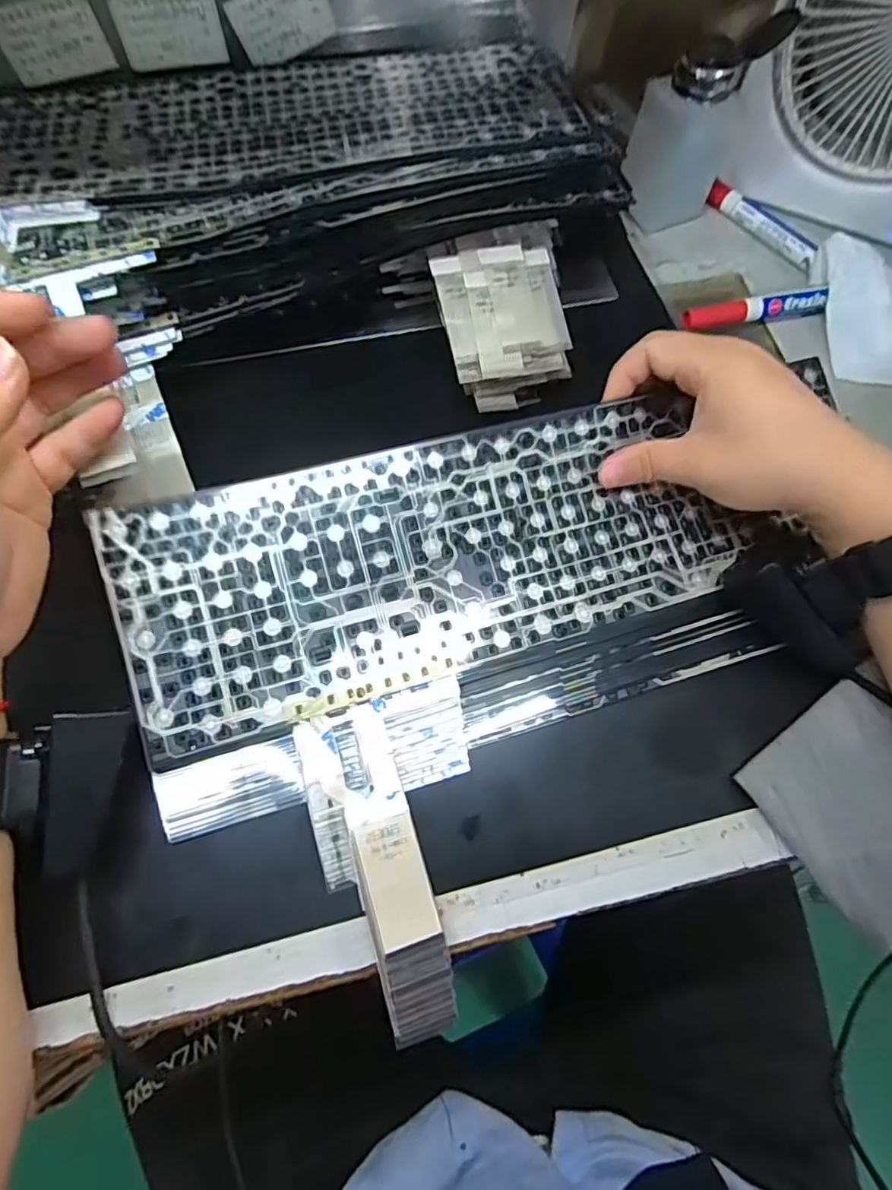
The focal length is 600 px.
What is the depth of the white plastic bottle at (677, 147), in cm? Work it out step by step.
Opposite edges: (712, 38), (649, 234)
Physical size ≈ 14.6 cm
Size in the image = √((712 − 649)² + (234 − 38)²) = 206 px
Distance = focal length × physical size ÷ size in the image = 600 × 14.6 ÷ 206 = 42.5 cm
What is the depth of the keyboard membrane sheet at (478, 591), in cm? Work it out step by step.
Opposite edges: (136, 695), (787, 524)
Physical size ≈ 35.5 cm
Size in the image = √((787 − 136)² + (695 − 524)²) = 673 px
Distance = focal length × physical size ÷ size in the image = 600 × 35.5 ÷ 673 = 31.6 cm
